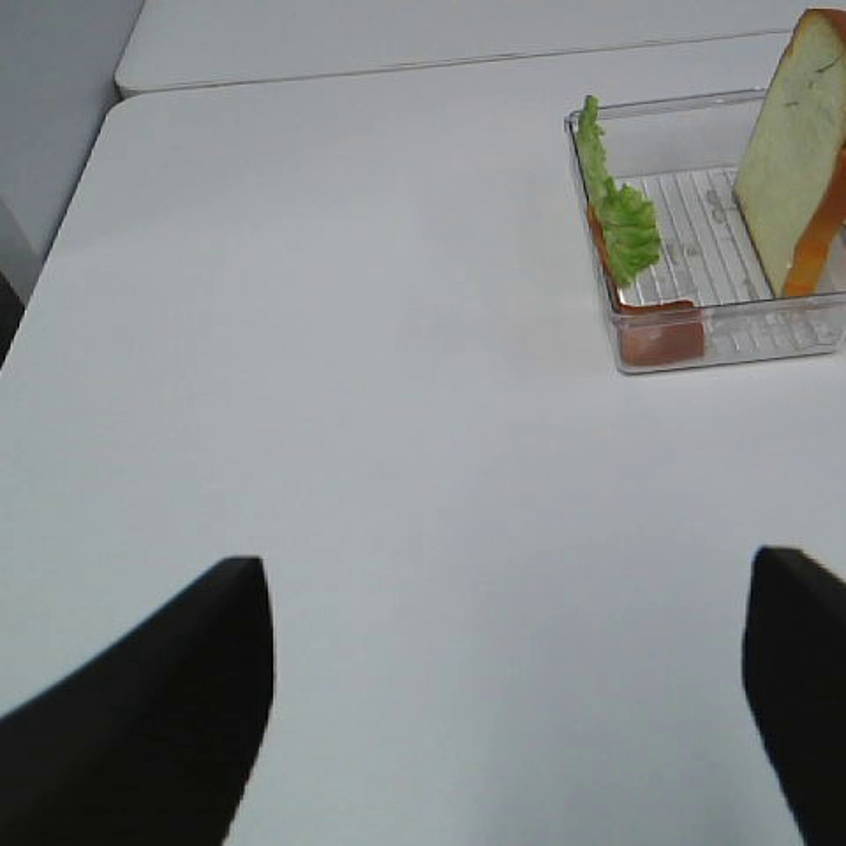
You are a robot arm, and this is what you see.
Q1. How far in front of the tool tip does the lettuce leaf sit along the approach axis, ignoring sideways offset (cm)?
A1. ~38.9cm

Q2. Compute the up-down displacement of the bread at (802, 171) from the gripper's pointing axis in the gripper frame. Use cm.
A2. Up: 1.4cm

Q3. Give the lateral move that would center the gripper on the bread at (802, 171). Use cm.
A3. Right: 16.3cm

